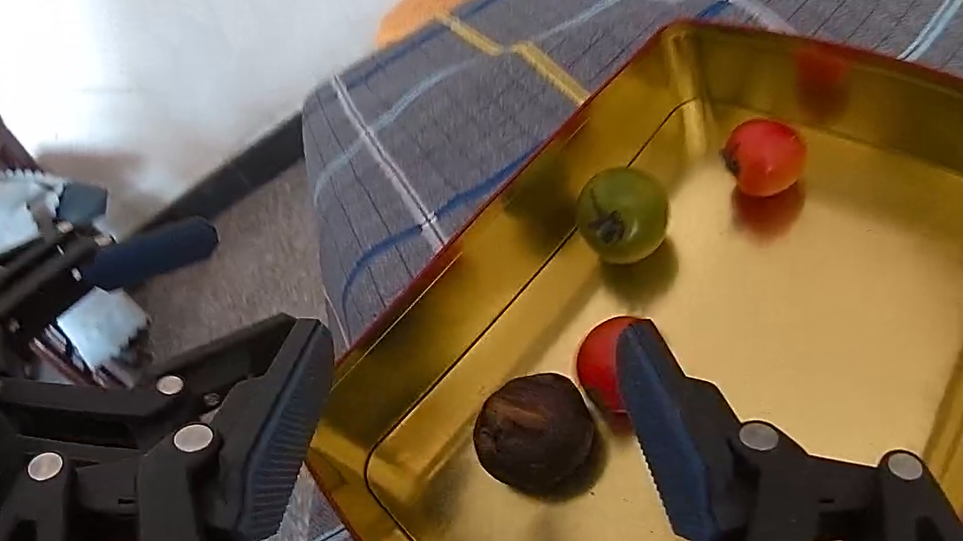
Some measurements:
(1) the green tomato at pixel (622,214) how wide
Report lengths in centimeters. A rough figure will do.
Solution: 3 cm
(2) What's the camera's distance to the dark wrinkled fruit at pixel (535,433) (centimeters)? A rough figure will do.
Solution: 15 cm
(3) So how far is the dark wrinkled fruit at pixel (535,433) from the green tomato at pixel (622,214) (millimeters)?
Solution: 82 mm
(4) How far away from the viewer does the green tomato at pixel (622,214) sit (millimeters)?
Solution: 188 mm
